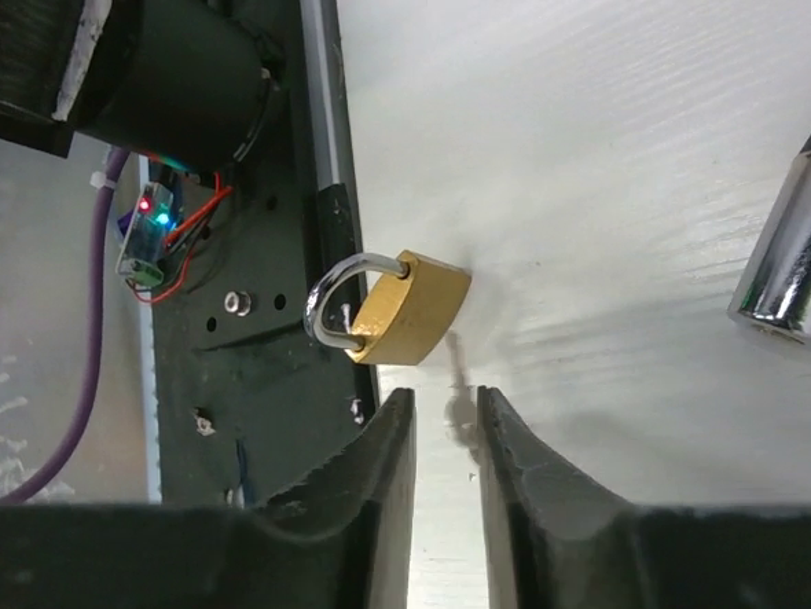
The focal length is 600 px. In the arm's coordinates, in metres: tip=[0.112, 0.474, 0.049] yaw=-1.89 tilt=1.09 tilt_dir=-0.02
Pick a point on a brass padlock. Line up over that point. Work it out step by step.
Brass padlock: pixel (410, 308)
Spot straight below the gripper: (510, 400)
Offset right in the picture ~ -0.022 m
Offset up in the picture ~ 0.026 m
Picture right, in the arm's axes = (cos(yaw), sin(yaw)) = (cos(-1.89), sin(-1.89)) = (-0.314, -0.949)
Picture up, in the arm's axes = (-sin(yaw), cos(yaw)) = (0.949, -0.314)
Move = offset right * picture right + offset up * picture up = -0.022 * (-0.314, -0.949) + 0.026 * (0.949, -0.314) = (0.032, 0.013) m
Goal = tip + move = (0.112, 0.474) + (0.032, 0.013) = (0.144, 0.487) m
Distance to move = sqrt(0.032**2 + 0.013**2) = 0.035 m
Lined up to begin with (within 0.02 m)? 0.035 >= 0.02, so no
